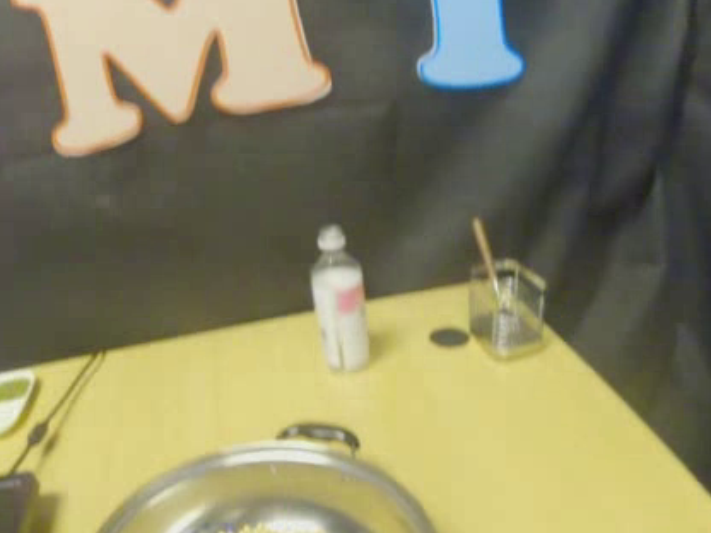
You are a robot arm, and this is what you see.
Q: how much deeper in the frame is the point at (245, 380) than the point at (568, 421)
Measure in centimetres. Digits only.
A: 14.0
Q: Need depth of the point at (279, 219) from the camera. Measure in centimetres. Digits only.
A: 74.9
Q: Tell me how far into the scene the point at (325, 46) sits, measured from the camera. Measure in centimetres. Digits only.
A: 65.5
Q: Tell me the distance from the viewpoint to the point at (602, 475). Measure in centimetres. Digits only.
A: 44.5
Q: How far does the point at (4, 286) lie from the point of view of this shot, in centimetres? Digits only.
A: 68.2
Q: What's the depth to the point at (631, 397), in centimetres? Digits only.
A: 95.0
